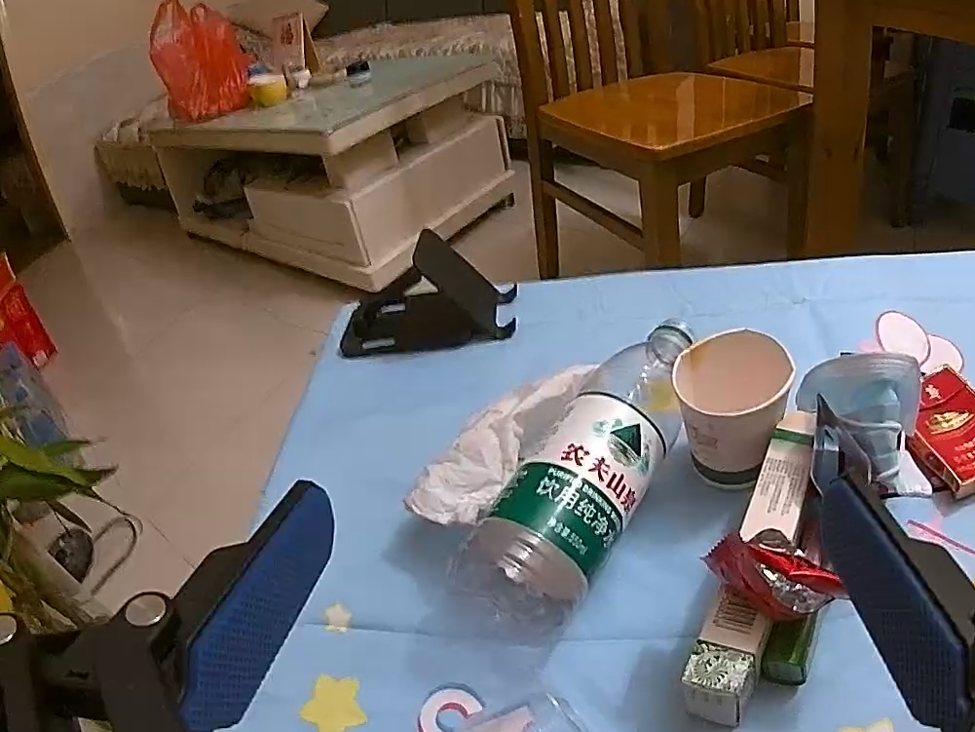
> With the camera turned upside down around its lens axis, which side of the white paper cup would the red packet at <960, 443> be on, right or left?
left
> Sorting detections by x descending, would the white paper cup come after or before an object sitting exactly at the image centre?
before
